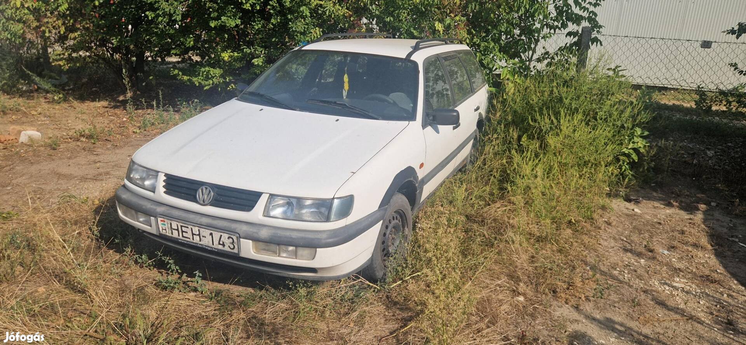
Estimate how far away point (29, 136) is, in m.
6.59
